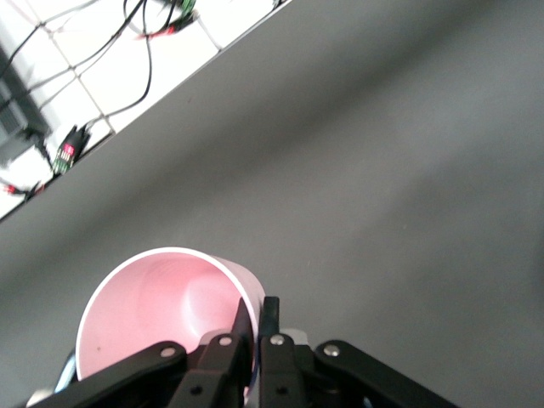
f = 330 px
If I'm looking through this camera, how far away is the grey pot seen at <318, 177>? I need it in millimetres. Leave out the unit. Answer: Not in view.
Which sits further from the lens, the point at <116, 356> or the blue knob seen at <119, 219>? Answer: Not in frame.
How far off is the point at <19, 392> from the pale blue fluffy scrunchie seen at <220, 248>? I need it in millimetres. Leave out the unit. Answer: Not found.
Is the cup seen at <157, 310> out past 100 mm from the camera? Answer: Yes.
